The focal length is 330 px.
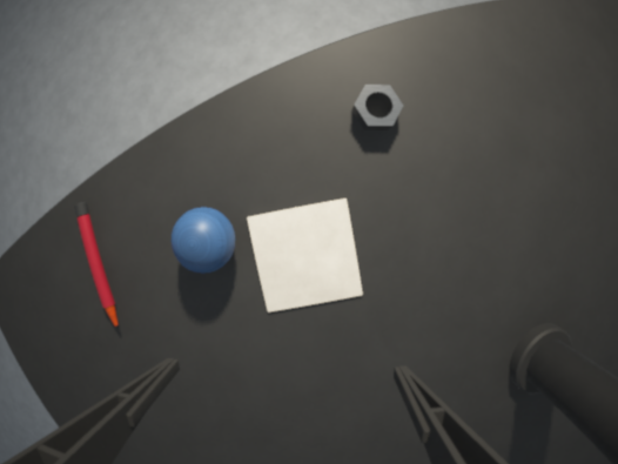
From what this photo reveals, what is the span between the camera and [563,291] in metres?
0.307

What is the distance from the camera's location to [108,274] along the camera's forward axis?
310 mm

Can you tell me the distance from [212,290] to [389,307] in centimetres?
17.5

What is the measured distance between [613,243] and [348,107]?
38.4 cm

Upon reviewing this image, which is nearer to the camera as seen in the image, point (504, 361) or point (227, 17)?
point (504, 361)

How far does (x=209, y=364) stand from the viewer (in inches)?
12.56

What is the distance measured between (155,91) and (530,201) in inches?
44.63

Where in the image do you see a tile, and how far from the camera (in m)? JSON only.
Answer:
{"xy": [306, 255], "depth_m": 0.303}

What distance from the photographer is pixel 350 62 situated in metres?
0.287

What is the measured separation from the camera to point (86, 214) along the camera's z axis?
295mm

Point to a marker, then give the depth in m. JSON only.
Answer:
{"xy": [95, 261], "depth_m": 0.296}

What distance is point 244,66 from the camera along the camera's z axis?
3.226ft

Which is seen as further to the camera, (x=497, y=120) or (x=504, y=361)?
(x=504, y=361)

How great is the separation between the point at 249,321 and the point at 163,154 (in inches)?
7.30

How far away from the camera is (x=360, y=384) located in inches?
12.58

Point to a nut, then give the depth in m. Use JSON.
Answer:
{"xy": [383, 96], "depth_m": 0.279}

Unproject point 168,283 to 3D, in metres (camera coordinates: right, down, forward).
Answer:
(-0.143, 0.051, 0.310)

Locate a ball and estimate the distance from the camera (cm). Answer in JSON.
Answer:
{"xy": [202, 240], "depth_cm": 25.0}

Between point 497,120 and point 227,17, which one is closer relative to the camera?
point 497,120

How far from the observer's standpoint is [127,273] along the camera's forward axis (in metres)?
0.310

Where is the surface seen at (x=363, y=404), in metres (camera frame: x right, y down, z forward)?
(0.059, 0.188, 0.322)
